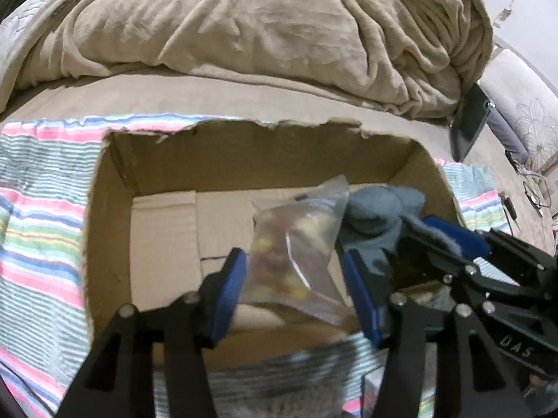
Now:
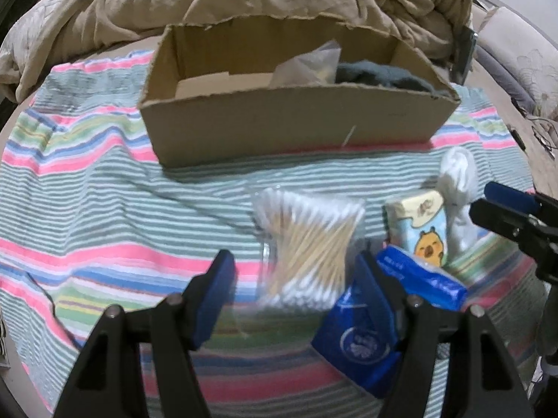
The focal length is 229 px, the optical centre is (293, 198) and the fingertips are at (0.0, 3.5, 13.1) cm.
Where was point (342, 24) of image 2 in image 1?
[356, 131]
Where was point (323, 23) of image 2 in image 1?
[332, 130]
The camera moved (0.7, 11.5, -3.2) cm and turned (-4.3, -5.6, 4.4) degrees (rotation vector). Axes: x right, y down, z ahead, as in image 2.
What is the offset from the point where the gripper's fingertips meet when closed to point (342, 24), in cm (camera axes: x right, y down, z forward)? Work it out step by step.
Same point in image 1: (356, 131)
Lens distortion: too large to triangulate
Depth ≈ 18.4 cm
Right of the camera ≈ 5.2 cm
Down from the camera ≈ -18.1 cm
From the fingertips = (right, down, depth) − fingertips = (5.2, -18.1, 18.4) − (0.0, 3.5, 13.1) = (5.2, -21.6, 5.3) cm
Between the fingers? no
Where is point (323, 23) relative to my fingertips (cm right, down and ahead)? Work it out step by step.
Same point in image 1: (332, 130)
Lens distortion: too large to triangulate
Depth ≈ 18.0 cm
Right of the camera ≈ 3.1 cm
Down from the camera ≈ -17.7 cm
From the fingertips = (right, down, depth) − fingertips = (3.1, -17.7, 18.0) − (0.0, 3.5, 13.1) = (3.1, -21.2, 4.9) cm
Between the fingers? no
